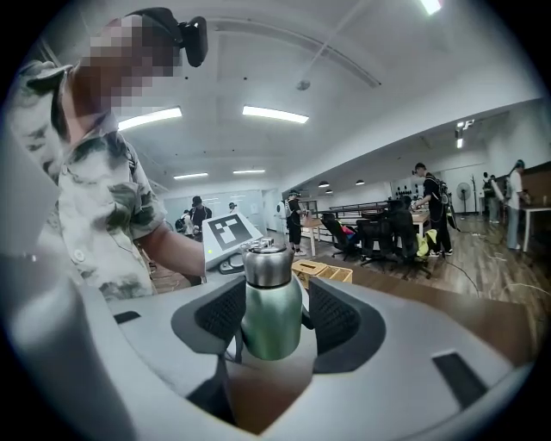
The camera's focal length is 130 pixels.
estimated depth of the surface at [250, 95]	216 centimetres
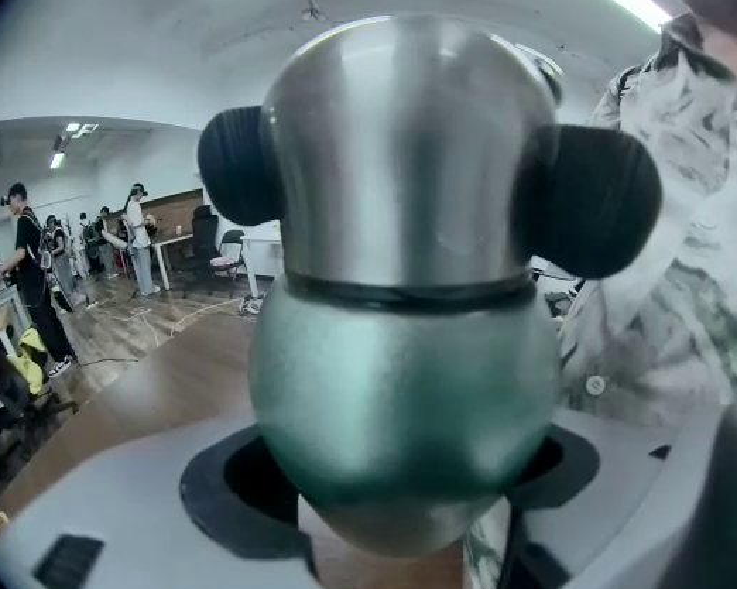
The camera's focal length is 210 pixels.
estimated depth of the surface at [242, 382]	44 centimetres
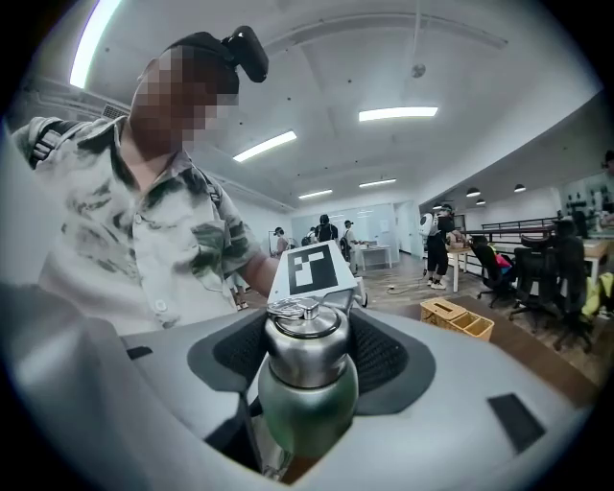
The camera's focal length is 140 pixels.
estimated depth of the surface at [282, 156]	376 centimetres
